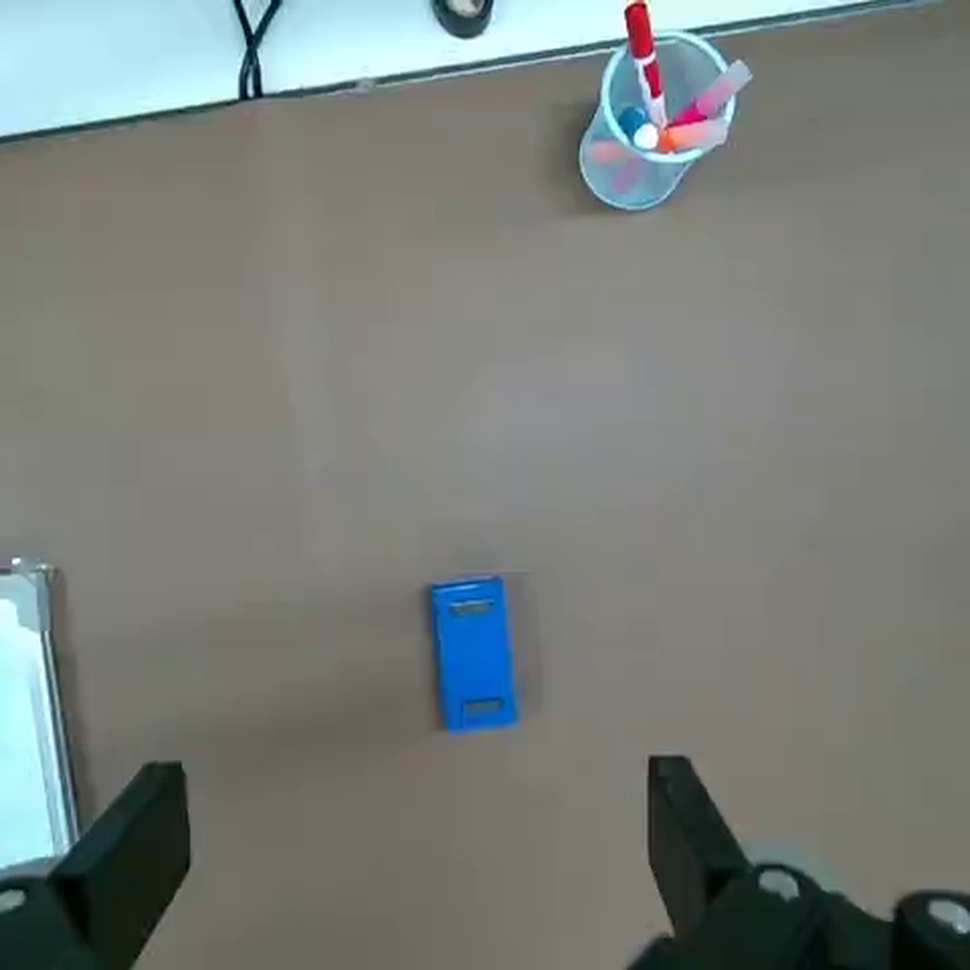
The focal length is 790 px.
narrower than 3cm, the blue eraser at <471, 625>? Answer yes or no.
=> no
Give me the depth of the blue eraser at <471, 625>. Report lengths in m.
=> 0.570m
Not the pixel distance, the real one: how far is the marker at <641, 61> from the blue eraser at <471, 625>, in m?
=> 0.402m
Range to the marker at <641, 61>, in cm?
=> 51.4cm
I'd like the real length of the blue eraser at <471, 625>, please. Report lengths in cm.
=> 11.2cm
